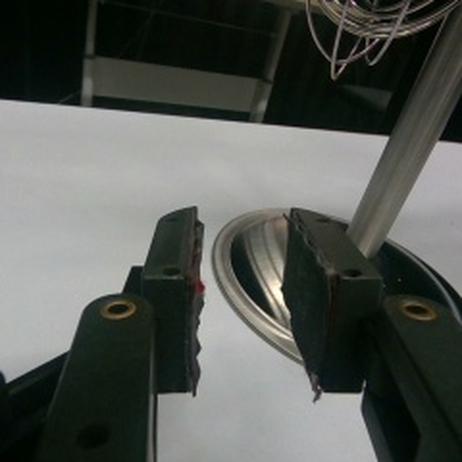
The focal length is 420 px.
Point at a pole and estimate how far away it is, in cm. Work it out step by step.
Position in the image: (410, 145)
Edge pixels: (403, 111), (441, 130)
Size in the image = √((441 - 403)² + (130 - 111)²) = 42 px
Real size ≈ 1.8 cm
Distance from the camera = focal length · real size / size in the image = 420 · 1.8 / 42 = 18.0 cm
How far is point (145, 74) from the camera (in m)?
1.577
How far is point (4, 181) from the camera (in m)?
0.253
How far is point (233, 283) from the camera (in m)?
0.207
